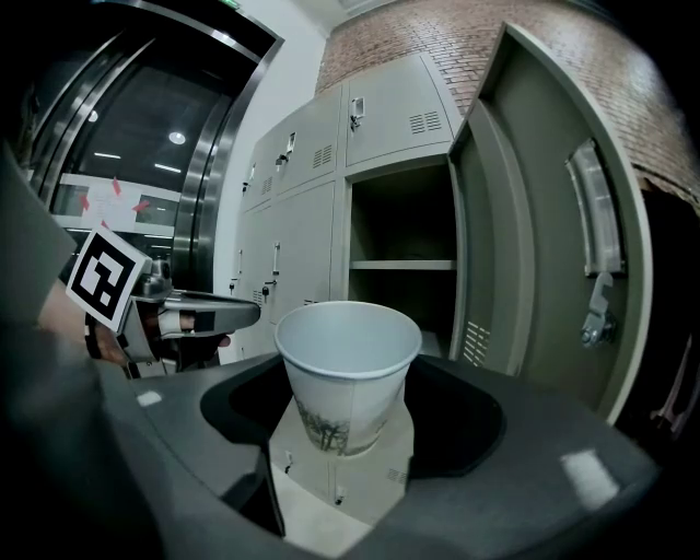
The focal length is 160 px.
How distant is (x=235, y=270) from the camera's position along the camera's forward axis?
0.69 meters

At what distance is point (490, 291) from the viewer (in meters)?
0.18

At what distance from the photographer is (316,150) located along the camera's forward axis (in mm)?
427

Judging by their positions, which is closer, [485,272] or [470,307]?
[485,272]

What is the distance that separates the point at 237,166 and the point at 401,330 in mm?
1019

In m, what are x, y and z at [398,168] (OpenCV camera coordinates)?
(0.109, -0.241, 0.321)

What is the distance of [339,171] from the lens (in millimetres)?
384

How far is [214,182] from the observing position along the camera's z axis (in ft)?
1.91

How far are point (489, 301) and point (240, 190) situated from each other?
1012 mm

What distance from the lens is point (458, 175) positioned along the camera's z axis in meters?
0.24

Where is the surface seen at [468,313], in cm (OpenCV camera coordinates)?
(19.9, 6.1, 23.9)

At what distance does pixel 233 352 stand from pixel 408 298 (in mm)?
899

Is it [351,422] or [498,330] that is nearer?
[351,422]

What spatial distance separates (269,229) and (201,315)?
488 millimetres

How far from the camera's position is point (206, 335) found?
0.12m

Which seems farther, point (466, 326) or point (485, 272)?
point (466, 326)

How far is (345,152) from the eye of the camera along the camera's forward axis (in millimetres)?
374
